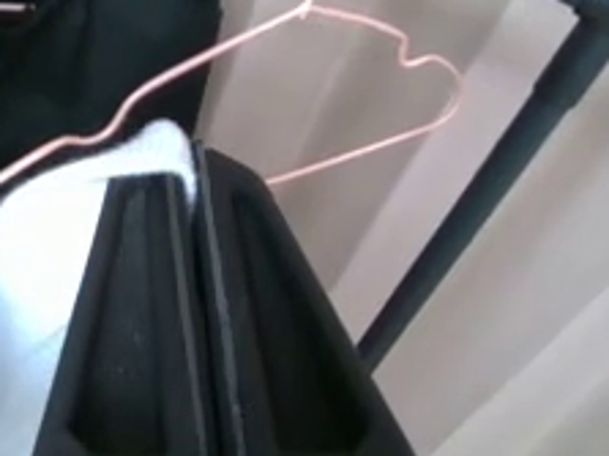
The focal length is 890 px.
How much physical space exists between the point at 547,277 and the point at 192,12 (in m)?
0.53

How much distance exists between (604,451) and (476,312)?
0.22m

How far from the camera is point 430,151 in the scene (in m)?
0.98

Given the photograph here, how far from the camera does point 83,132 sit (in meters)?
0.70

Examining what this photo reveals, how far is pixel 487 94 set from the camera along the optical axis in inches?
36.64

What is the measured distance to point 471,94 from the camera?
93.2 cm

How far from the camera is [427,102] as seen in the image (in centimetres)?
95.7

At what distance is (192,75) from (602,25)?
362mm

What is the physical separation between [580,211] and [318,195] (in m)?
0.28

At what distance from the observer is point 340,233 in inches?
42.43

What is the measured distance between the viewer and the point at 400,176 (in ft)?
3.29

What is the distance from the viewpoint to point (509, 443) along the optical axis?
1147mm

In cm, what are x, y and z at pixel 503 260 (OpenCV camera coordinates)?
(20.9, 3.6, 102.5)

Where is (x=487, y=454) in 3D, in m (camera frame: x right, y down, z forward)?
(0.219, 0.281, 1.167)

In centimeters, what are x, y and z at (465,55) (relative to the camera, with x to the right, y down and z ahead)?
(15.2, -16.8, 91.4)

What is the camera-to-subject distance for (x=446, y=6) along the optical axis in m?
0.90
